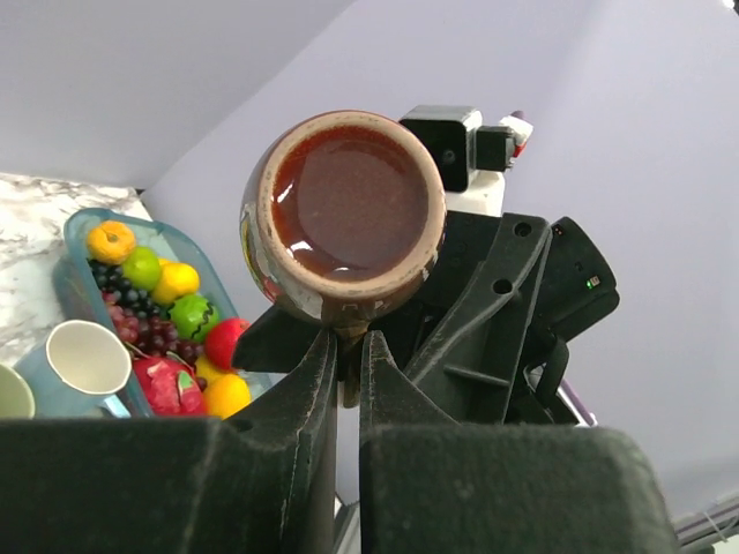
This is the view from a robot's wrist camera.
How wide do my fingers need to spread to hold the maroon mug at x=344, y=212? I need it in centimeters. 4.9 centimetres
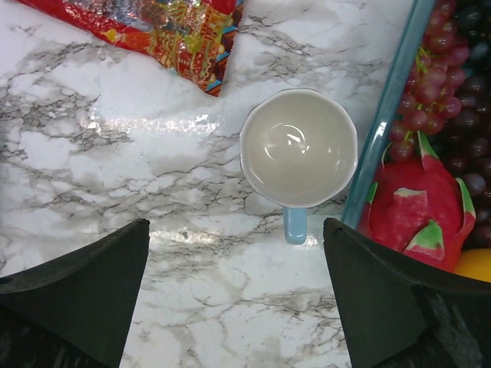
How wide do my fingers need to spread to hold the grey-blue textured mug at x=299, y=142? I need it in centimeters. 8.0 centimetres
